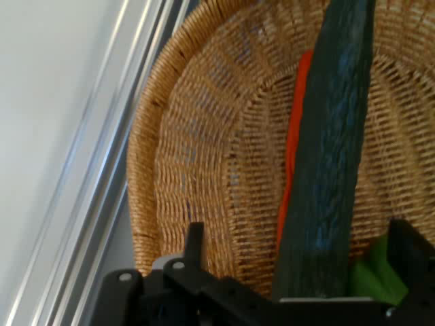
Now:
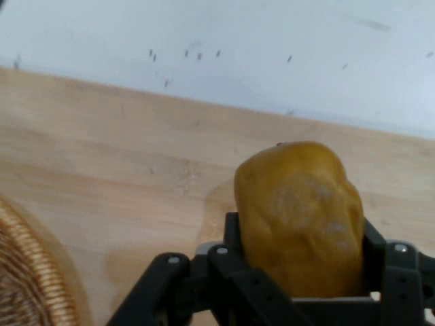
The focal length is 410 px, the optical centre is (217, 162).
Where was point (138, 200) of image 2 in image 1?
out of view
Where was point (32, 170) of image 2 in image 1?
out of view
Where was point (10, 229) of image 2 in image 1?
out of view
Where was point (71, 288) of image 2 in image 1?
out of view
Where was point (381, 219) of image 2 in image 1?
out of view
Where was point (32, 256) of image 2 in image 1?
out of view
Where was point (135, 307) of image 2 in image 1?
on the gripper
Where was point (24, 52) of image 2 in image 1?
out of view
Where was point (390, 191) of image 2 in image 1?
out of view
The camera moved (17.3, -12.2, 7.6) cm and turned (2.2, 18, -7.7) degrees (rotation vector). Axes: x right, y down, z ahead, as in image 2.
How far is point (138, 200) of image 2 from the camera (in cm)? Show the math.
In image 1: out of view, so can't triangulate
Estimated depth ≈ 28.1 cm
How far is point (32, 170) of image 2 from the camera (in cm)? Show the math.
In image 1: out of view, so can't triangulate
Estimated depth ≈ 29.0 cm
